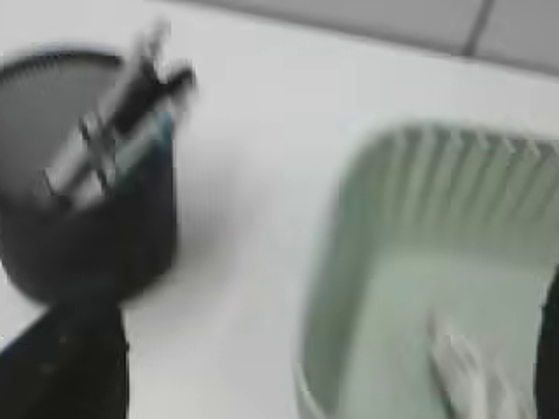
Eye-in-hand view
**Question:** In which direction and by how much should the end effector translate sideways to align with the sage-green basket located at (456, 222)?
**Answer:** 59 millimeters to the right

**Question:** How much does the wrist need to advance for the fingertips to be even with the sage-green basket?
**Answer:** 239 millimeters

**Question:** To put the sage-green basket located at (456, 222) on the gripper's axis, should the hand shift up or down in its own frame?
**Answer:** down

